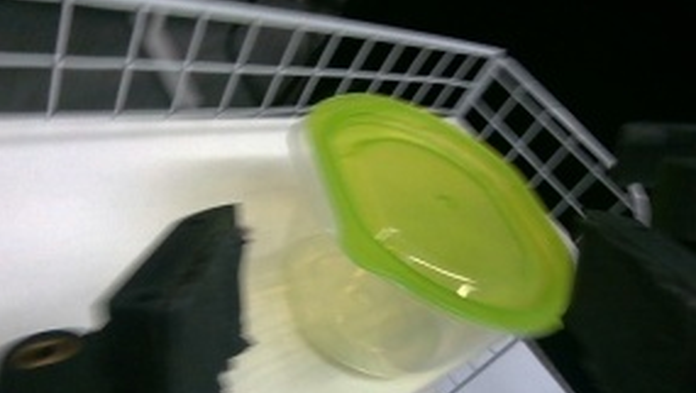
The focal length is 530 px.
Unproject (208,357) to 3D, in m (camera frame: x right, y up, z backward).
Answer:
(-0.021, -0.024, -0.078)

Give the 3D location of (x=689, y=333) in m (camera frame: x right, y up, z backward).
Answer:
(0.044, -0.018, -0.067)

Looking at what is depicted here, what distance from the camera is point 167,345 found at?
0.222ft

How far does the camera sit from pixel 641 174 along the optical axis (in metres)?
0.20

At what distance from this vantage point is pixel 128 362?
0.07m

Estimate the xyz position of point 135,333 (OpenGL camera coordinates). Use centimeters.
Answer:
(-2.7, -1.8, -6.8)

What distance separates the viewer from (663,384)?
0.07m

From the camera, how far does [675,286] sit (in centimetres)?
7.1

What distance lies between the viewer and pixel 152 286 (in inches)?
2.89

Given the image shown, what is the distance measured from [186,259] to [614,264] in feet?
0.22

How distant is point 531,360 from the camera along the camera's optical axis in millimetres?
558

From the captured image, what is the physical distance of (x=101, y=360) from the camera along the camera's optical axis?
0.07m

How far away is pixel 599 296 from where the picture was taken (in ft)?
0.29

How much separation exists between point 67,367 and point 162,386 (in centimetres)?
1.2
